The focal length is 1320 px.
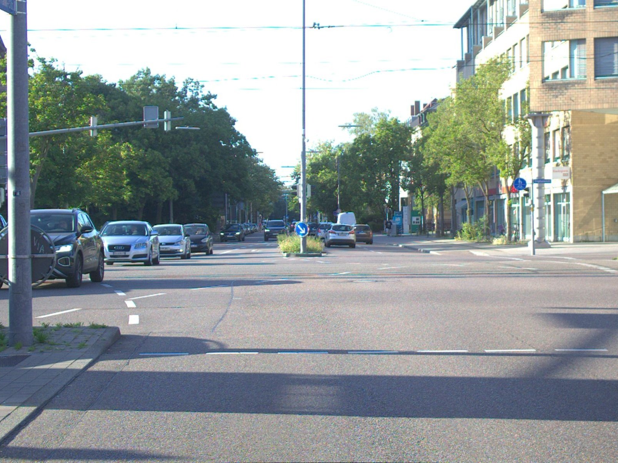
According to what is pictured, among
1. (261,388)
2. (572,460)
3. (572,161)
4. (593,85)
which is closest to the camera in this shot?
(572,460)

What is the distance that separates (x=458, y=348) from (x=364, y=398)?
135 inches

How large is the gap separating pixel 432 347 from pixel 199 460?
20.7 ft

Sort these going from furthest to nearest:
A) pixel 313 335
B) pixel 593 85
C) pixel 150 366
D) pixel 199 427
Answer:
pixel 593 85 > pixel 313 335 > pixel 150 366 > pixel 199 427

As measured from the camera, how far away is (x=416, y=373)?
1185 centimetres

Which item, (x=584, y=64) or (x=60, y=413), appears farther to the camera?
(x=584, y=64)

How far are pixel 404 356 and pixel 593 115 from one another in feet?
214

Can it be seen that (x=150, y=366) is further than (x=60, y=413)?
Yes

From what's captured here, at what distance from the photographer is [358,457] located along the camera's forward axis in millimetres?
8049

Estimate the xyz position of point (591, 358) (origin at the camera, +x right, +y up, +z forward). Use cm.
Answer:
(278, -124, 1296)

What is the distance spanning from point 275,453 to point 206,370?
163 inches

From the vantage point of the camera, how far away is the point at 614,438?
862 centimetres

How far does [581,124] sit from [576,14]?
12.2 meters

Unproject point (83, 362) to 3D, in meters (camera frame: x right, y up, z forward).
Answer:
(-2.17, -1.24, 12.72)

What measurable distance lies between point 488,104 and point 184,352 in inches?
2607

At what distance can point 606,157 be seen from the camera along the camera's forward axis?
249 feet

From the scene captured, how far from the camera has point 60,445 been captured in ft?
28.0

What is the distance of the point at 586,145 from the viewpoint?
76.0m

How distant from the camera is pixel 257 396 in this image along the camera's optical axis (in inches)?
415

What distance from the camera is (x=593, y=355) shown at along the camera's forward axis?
43.1 ft

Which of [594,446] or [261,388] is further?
[261,388]

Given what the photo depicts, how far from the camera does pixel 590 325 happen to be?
52.9 ft

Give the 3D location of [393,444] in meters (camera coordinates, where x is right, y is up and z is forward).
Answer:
(0.54, -1.36, 8.52)
